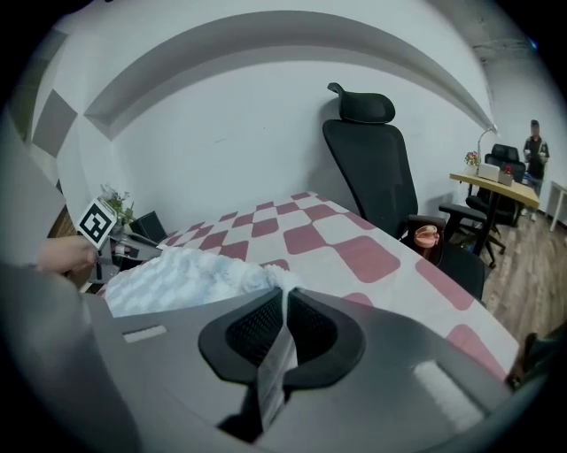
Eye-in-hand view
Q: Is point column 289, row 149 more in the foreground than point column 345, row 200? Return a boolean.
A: True
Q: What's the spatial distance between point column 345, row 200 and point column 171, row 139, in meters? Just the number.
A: 0.824
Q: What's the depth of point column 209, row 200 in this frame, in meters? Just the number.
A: 0.517
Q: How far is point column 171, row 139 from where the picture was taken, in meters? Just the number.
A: 0.389
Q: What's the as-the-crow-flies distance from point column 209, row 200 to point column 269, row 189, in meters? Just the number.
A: 0.262
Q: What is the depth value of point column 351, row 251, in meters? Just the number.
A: 0.176
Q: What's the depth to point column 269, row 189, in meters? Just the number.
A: 0.544
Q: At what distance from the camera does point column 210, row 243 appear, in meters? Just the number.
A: 0.299
